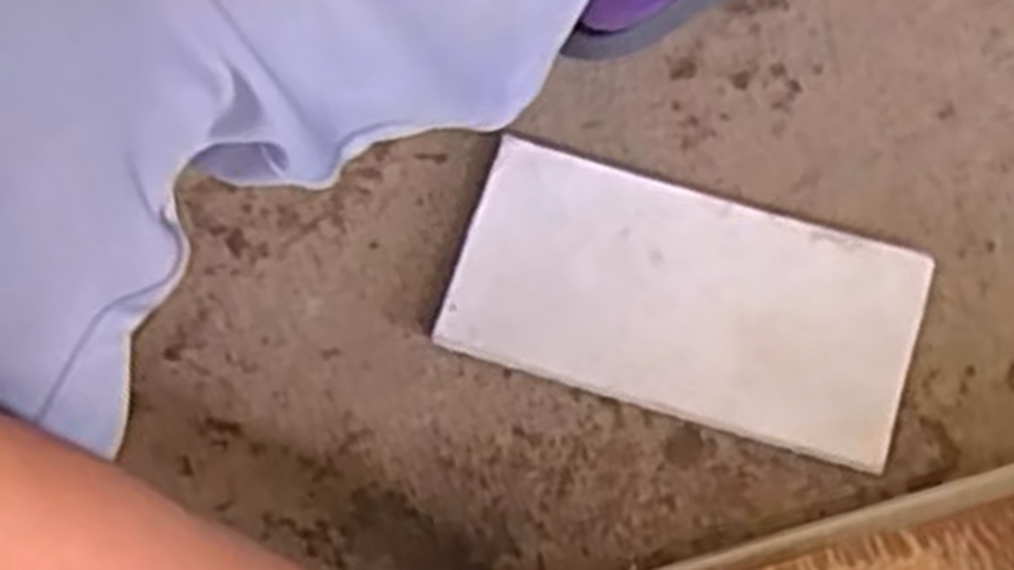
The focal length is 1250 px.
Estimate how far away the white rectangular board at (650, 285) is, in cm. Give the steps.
Edge pixels: (462, 241), (908, 370)
Real span ≈ 27.8 cm
Span in pixels = √((908 − 462)² + (370 − 241)²) = 464 px
Depth = focal length × real span ÷ span in pixels = 1250 × 27.8 ÷ 464 = 74.9 cm
